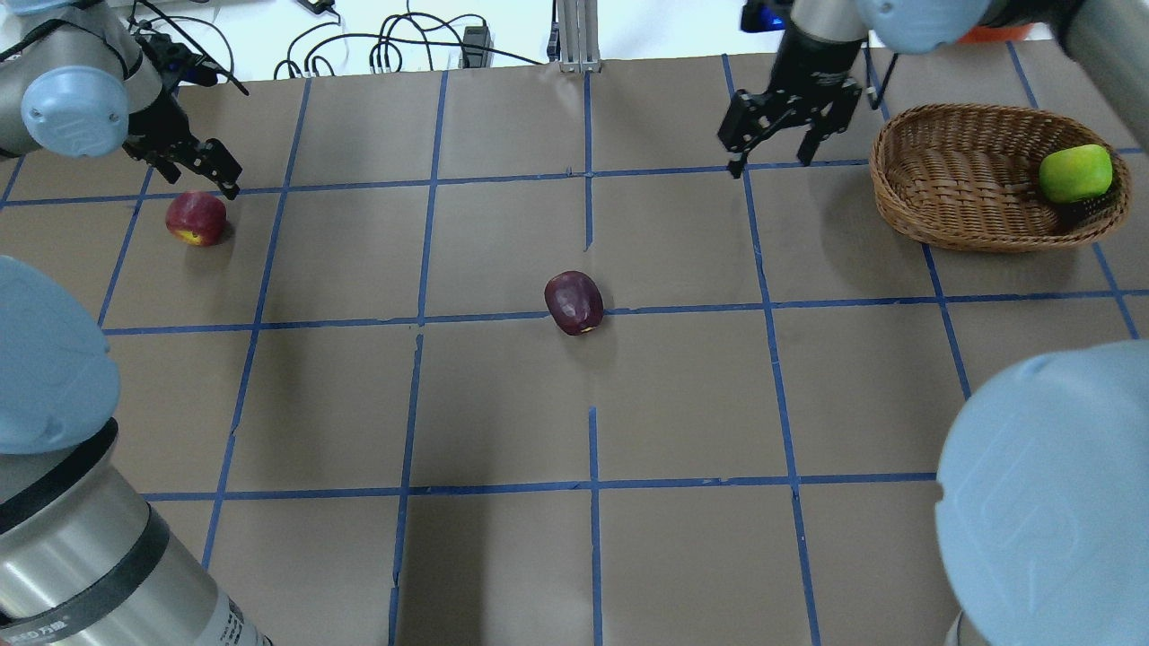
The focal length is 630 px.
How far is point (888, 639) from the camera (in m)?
0.699
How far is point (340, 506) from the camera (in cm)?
79.5
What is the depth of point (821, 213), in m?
0.933
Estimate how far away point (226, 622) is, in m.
0.425
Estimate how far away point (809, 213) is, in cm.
93.7
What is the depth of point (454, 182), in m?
0.990
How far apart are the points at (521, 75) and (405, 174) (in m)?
0.272
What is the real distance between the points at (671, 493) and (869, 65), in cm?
78.5
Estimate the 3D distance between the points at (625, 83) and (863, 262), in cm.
48.0
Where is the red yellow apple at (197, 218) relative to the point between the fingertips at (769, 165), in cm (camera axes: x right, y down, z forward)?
-77.8, 3.3, 17.6
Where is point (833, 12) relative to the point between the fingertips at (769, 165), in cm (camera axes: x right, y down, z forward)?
0.0, -8.9, -18.4
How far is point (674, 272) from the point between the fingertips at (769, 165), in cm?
21.8
